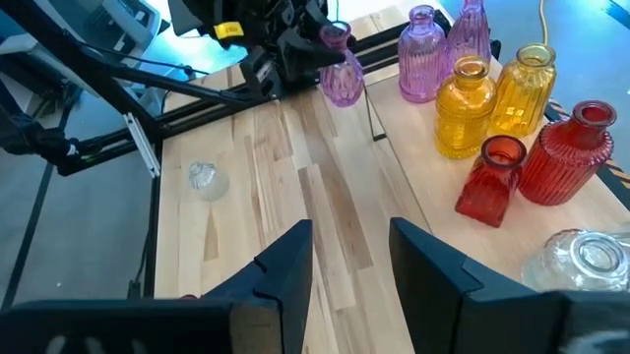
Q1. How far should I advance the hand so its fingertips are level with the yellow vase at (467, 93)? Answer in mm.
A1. about 255 millimetres

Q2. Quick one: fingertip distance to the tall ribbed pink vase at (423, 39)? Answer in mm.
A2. about 370 millimetres

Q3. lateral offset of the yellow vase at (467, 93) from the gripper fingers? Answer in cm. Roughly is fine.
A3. 14 centimetres right

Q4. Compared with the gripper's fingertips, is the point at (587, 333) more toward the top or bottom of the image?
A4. bottom

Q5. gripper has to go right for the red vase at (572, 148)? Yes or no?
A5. yes

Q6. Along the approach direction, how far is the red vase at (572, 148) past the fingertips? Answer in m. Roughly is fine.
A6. about 0.18 metres

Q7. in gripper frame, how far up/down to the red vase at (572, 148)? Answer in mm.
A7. 21 millimetres down

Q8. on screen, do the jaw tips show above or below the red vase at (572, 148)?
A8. below

